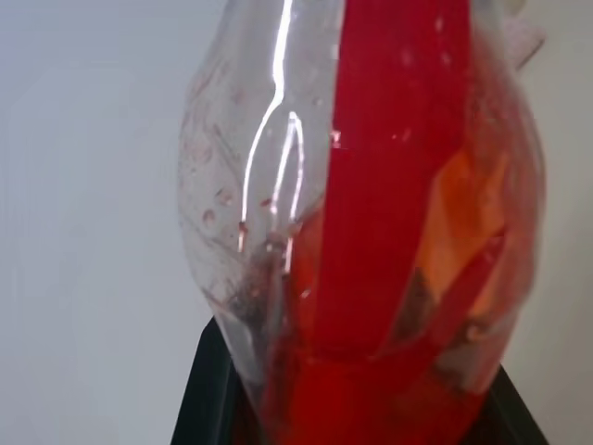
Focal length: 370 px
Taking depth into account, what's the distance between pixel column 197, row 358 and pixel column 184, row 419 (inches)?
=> 0.5 in
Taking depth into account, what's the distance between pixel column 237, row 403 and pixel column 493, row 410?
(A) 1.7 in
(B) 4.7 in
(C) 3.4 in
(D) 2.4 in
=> (A)
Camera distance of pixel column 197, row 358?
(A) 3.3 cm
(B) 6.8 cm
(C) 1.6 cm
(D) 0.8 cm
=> (B)
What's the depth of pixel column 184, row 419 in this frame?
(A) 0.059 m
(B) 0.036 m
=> (A)
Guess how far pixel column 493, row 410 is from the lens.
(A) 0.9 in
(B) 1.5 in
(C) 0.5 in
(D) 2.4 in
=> (D)
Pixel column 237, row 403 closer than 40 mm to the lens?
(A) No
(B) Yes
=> (A)
